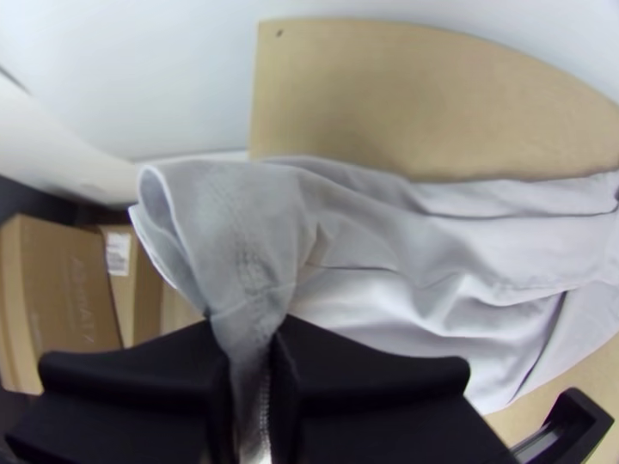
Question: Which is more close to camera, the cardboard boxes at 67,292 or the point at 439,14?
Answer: The point at 439,14

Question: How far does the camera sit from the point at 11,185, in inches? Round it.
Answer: 26 in

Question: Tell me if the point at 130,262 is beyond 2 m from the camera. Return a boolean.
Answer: False

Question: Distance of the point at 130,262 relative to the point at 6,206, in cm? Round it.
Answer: 54 cm

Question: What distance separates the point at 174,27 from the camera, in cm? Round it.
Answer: 26 cm

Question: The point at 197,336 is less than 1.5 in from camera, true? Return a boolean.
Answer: False

